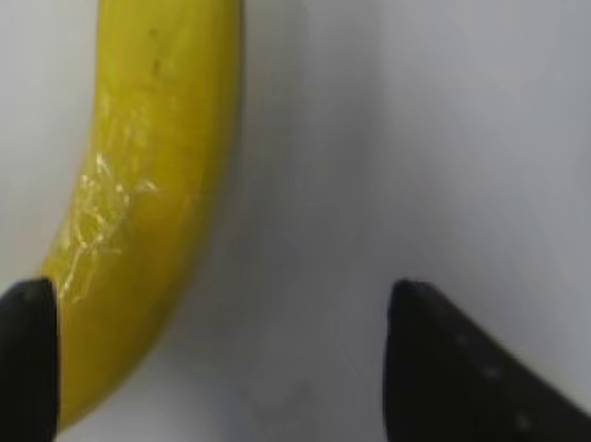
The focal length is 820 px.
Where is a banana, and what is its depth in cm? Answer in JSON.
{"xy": [132, 232], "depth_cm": 19.6}
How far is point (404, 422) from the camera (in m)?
0.109
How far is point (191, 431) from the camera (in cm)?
23.5
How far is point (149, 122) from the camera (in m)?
0.193
